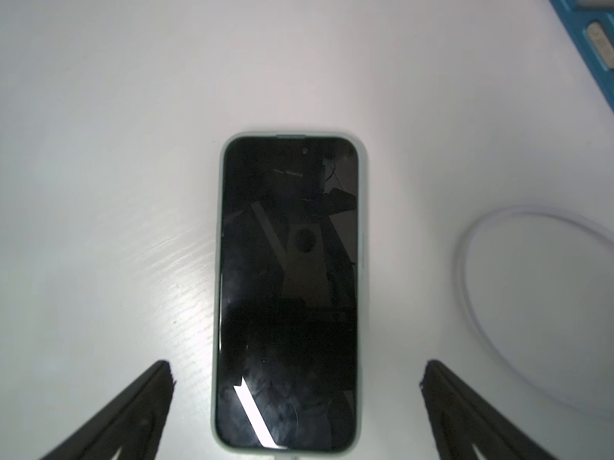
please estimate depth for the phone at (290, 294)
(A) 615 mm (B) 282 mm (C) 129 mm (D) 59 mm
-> (C)
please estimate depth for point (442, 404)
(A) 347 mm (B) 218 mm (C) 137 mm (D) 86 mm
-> (D)
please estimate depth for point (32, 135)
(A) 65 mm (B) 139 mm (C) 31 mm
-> (B)
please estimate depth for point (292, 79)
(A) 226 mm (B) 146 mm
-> (B)
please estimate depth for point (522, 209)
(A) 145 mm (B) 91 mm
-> (A)
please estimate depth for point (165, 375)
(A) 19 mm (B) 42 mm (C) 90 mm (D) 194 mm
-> (C)
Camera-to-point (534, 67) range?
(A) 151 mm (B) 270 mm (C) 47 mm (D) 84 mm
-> (A)
